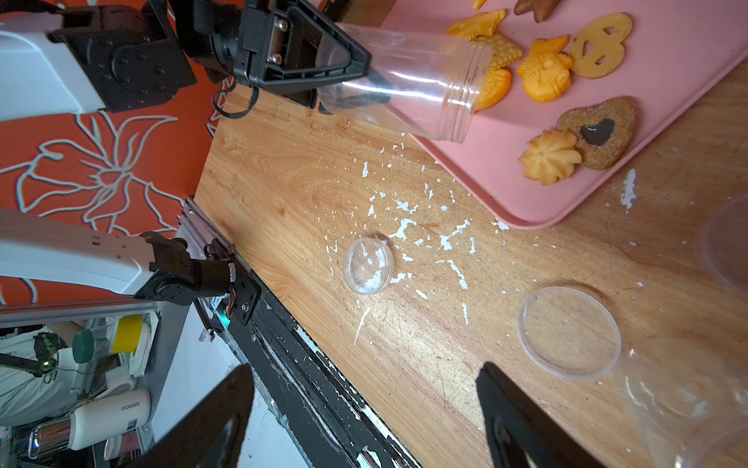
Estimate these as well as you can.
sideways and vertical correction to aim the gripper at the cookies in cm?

15 centimeters to the right, 10 centimeters up

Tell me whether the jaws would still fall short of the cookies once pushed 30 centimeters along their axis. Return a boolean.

false

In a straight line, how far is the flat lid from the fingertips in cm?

20 centimeters

